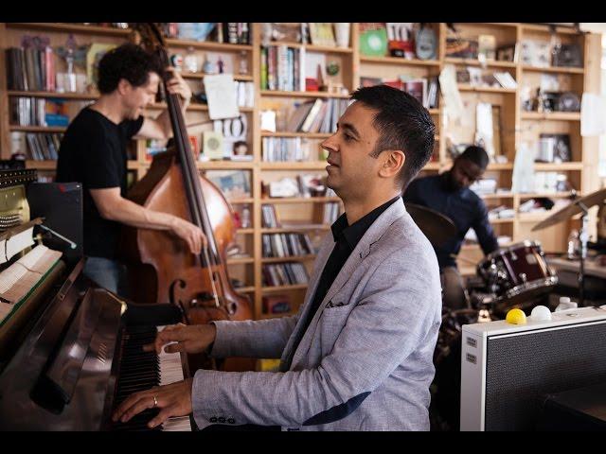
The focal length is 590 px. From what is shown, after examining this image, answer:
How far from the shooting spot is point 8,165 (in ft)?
8.63

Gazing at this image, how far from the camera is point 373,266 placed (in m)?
1.25

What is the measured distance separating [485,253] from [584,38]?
9.83ft

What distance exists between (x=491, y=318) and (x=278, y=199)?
1991mm

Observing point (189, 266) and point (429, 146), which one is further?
point (189, 266)

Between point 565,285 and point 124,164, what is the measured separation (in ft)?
10.0

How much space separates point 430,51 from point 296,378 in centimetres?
438

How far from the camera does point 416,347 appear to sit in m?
1.28

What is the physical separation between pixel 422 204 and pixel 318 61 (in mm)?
1672

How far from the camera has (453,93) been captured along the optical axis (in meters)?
5.13

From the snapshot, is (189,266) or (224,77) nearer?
(189,266)

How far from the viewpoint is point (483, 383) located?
58.2 inches

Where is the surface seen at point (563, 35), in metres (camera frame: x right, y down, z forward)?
(2.52, -1.85, 5.72)

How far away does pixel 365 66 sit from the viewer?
200 inches

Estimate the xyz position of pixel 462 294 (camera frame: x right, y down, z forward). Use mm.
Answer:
(927, 394, 3441)

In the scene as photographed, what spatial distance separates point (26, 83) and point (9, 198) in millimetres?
2635

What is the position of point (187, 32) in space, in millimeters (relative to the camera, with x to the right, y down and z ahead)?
(-839, -1407, 4281)

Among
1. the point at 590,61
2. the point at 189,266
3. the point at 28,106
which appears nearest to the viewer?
the point at 189,266

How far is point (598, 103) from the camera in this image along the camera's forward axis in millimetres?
5559

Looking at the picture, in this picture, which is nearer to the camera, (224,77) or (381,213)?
(381,213)

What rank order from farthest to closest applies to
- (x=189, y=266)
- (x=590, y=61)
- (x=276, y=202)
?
1. (x=590, y=61)
2. (x=276, y=202)
3. (x=189, y=266)

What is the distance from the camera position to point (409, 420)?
131 cm

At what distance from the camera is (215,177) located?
458 cm
